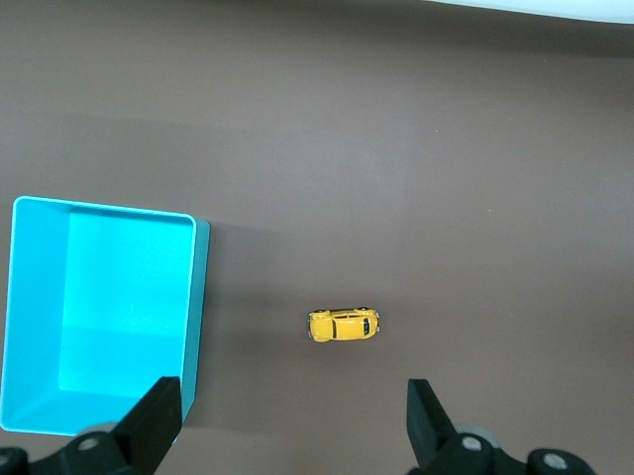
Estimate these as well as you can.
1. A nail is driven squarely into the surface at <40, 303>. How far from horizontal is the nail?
Approx. 2 deg.
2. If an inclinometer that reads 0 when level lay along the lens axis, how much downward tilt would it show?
Approx. 87 deg.
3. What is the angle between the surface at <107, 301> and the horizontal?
Approx. 1 deg.
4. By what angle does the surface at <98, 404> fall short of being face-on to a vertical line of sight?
Approx. 85 deg.
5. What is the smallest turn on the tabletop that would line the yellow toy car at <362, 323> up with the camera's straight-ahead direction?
Approx. 86 deg.
